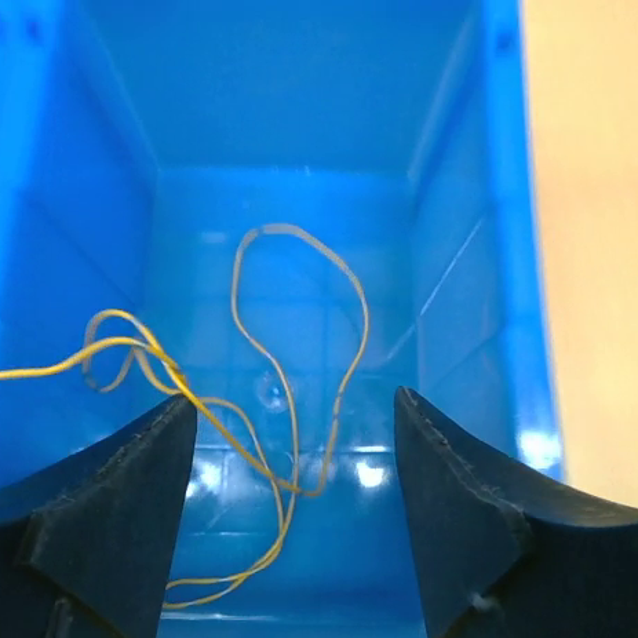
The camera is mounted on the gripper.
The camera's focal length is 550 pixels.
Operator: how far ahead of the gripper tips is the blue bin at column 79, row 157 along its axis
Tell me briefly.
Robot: 7.9 cm or so.
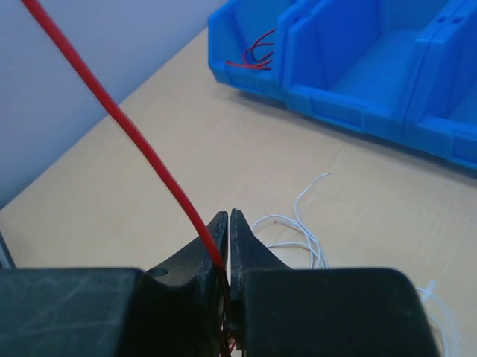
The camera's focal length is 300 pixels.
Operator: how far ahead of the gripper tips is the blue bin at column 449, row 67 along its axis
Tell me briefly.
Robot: 15.6 cm or so.
